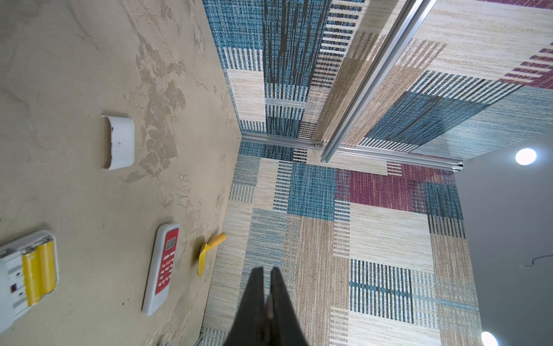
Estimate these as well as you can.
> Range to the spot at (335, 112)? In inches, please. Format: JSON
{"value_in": 27}
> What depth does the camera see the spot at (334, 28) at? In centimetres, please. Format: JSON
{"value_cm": 42}
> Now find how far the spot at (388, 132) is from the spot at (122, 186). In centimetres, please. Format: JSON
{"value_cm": 81}
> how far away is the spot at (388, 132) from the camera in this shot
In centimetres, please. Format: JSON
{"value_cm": 72}
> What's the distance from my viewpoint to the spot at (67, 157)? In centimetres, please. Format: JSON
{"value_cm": 17}
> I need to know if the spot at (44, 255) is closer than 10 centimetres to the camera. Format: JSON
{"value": false}
